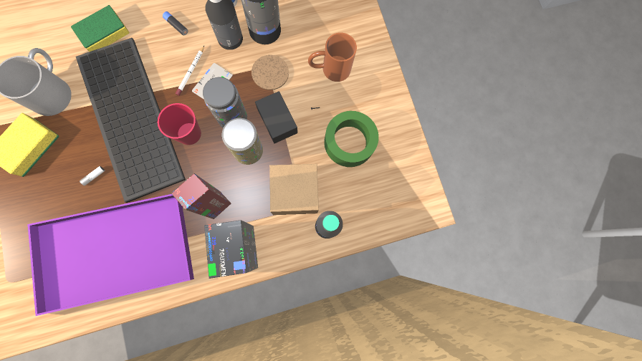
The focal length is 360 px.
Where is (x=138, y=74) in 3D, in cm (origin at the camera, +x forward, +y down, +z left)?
(81.1, -23.8, 40.8)

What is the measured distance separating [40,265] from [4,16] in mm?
587

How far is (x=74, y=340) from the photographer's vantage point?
53.92 inches

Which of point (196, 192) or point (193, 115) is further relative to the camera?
point (193, 115)

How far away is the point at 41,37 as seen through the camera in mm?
836

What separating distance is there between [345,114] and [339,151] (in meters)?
0.085

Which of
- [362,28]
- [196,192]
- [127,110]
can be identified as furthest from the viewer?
[362,28]

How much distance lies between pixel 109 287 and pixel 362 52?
0.757 m

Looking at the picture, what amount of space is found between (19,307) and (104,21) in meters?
0.630

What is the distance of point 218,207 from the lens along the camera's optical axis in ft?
2.384

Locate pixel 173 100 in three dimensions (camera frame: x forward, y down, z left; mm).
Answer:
(821, -181, 335)

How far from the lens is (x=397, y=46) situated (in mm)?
1664

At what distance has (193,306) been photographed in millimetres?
1413

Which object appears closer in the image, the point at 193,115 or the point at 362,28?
the point at 193,115

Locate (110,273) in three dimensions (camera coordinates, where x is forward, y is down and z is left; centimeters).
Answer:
(74.4, 19.0, 43.1)

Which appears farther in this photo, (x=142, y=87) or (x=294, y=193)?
(x=142, y=87)

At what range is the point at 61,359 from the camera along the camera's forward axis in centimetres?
135.6

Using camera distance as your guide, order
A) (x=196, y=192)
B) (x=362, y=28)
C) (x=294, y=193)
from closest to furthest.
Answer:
(x=196, y=192)
(x=294, y=193)
(x=362, y=28)

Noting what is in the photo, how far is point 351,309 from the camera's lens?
107.8 cm

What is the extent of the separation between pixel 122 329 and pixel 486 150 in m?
1.652

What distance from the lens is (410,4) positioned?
1.707m

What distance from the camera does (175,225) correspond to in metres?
0.768

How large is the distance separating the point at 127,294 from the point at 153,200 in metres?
0.190
